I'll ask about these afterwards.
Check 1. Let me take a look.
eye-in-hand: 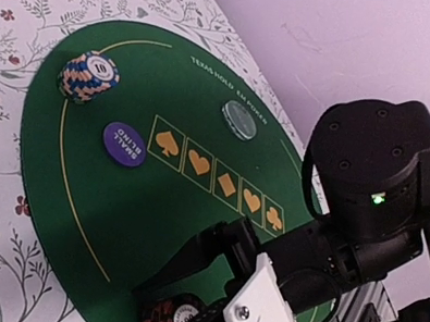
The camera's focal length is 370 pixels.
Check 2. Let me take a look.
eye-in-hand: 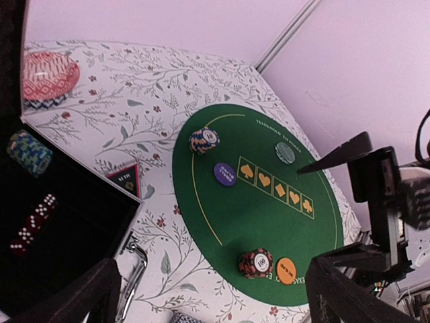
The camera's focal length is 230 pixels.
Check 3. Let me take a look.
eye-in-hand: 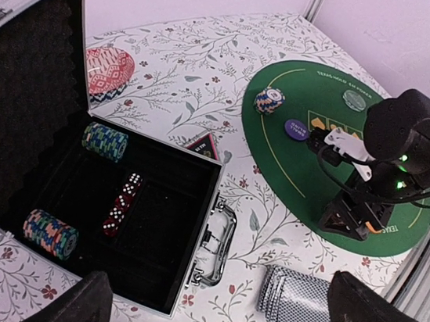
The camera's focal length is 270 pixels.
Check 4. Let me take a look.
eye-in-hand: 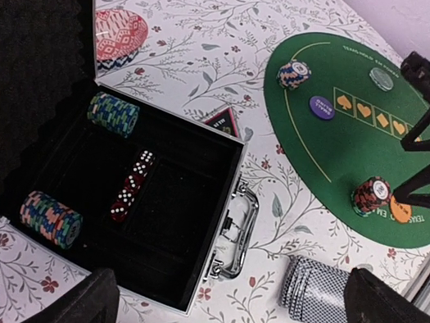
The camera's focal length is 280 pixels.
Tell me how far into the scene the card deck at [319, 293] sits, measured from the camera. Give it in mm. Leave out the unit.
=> 266
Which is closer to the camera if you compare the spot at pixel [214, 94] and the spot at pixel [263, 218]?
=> spot at pixel [263, 218]
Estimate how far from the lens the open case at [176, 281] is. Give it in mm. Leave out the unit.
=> 251
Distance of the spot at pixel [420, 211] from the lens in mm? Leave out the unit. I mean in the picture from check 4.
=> 376
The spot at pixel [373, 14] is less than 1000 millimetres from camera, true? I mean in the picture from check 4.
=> Yes.
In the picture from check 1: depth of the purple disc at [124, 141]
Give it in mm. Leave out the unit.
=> 336
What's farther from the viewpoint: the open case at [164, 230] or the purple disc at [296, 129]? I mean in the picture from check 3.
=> purple disc
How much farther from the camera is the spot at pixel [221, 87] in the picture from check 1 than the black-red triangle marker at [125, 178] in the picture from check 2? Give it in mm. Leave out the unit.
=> 233
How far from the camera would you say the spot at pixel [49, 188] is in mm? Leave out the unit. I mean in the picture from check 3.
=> 278
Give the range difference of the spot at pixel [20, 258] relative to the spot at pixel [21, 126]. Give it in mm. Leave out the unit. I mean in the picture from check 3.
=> 34
